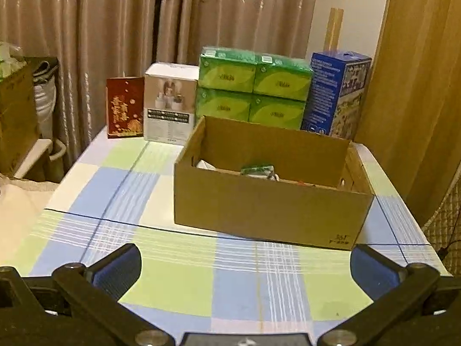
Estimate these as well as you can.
> will need to grip the cardboard box at (320, 200), how wide is it
Roughly is fine.
34cm, roughly.
> What depth does the camera see the cardboard box at (320, 200) at? Roughly is fine.
Around 52cm.
